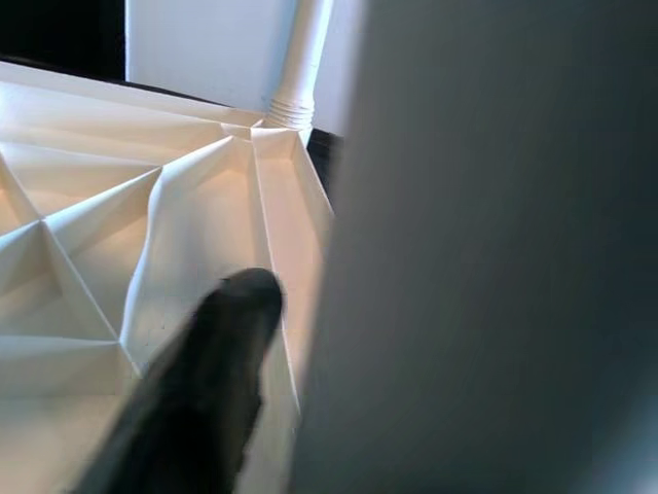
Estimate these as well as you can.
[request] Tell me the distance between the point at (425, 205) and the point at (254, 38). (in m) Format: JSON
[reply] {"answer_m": 0.507}
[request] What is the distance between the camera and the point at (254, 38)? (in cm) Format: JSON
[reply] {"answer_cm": 53.1}
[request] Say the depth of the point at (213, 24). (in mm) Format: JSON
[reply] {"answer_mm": 525}
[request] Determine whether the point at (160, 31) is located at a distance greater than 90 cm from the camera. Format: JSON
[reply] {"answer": false}
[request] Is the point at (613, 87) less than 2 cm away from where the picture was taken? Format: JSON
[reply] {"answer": false}
